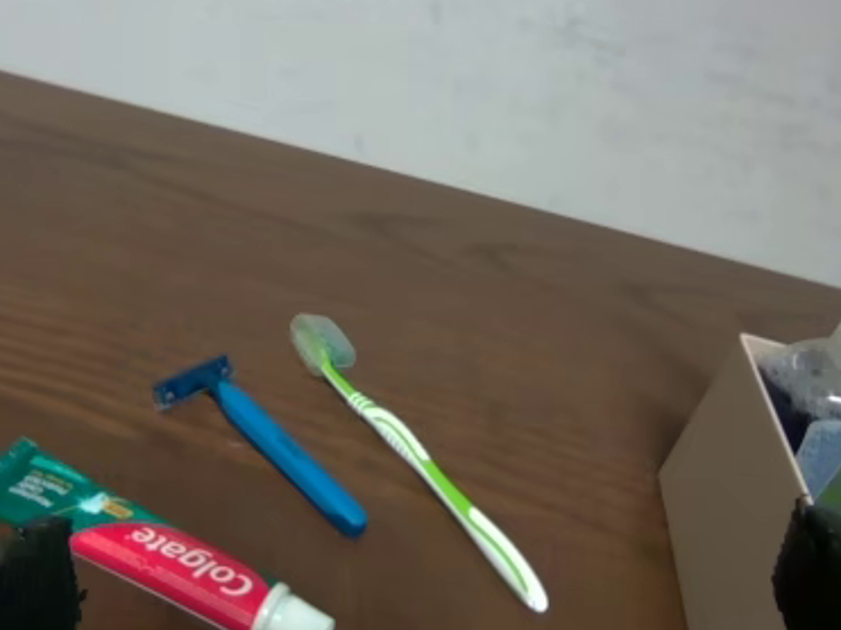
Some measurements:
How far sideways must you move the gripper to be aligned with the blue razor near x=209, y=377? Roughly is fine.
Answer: left 0.10 m
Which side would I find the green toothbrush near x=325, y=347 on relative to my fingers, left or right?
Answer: left
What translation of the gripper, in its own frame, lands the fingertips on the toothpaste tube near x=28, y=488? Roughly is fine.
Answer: left 0.14 m / down 0.11 m / forward 0.14 m
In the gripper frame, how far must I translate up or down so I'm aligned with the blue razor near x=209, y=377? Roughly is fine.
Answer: down 0.12 m
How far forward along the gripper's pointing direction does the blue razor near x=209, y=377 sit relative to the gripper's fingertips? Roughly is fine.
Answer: 0.22 m
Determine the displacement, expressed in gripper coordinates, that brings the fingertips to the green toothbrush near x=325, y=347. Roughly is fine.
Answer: left 0.05 m / down 0.12 m / forward 0.26 m
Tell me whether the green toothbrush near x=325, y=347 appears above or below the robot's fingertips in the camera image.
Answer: above
